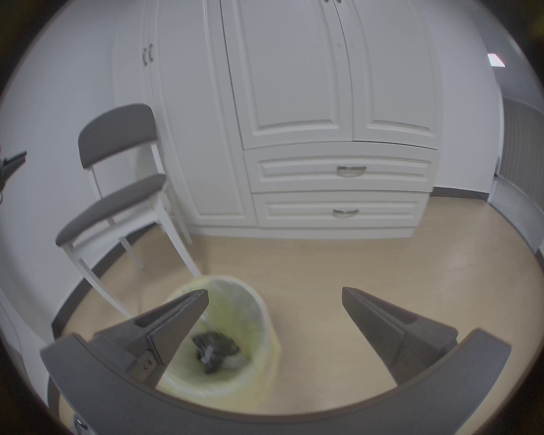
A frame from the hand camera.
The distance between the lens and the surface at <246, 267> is 615 mm.
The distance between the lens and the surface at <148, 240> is 881 mm.
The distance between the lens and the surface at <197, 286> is 283 mm.
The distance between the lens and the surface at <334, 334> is 339 mm.
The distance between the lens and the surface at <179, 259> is 697 mm.
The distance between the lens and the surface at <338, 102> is 377 mm.
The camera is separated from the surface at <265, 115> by 447 mm.
